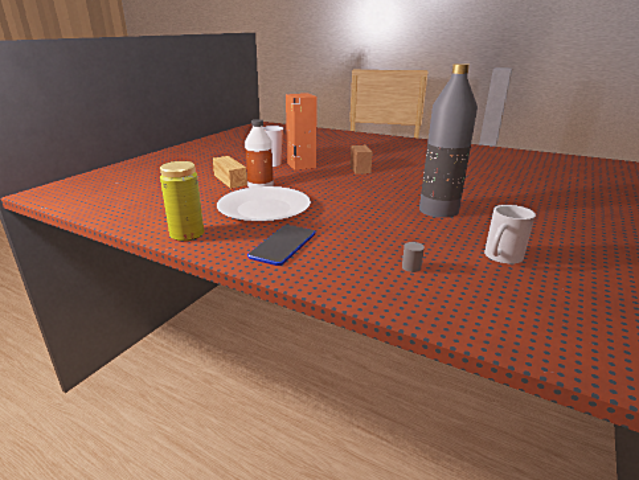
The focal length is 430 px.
Input: i need the depth for the mug located at x=510, y=233
In millimetres, please.
Output: 761
Input: From the camera's viewpoint, is the block located at x=360, y=159 closer in than the spot at pixel x=433, y=138? Reply YES or NO.
Output: NO
Input: Say the depth of the bottle located at x=449, y=146. In millimetres, please.
Output: 899
Input: Looking at this photo, would you say the spot at pixel x=308, y=407 is nearer to the camera than the plate located at x=263, y=204? Reply YES or NO.
Output: NO
Input: Seen from the camera, which is farther off, the spot at pixel x=40, y=240 or the spot at pixel x=185, y=199?
Output: spot at pixel x=40, y=240
Input: Please determine how far apart the spot at pixel x=433, y=138 and the mug located at x=510, y=233 are. In millimetres, please.
Output: 270
Input: Along the viewing direction, how far away is the spot at pixel x=394, y=148? In millimetres, please.
Output: 1510
